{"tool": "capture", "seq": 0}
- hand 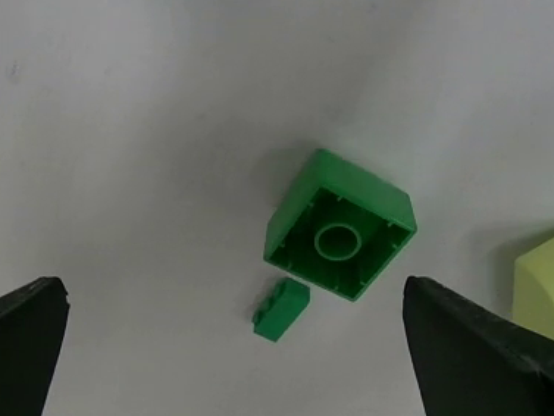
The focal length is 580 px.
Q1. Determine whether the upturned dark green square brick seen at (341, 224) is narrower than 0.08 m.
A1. Yes

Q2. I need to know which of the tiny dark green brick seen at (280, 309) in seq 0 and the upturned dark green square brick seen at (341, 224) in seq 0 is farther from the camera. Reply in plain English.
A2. Checking the tiny dark green brick seen at (280, 309) in seq 0 against the upturned dark green square brick seen at (341, 224) in seq 0, the farther from the camera turns out to be the tiny dark green brick.

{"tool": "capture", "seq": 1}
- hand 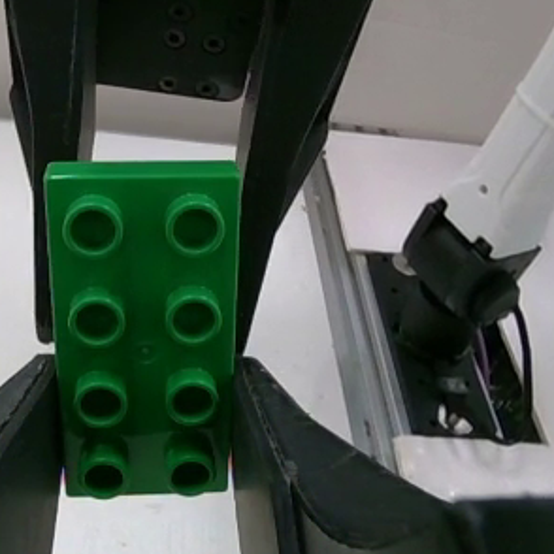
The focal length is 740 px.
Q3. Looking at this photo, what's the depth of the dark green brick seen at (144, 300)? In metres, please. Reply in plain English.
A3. The distance between the lens and the dark green brick seen at (144, 300) is 0.124 m.

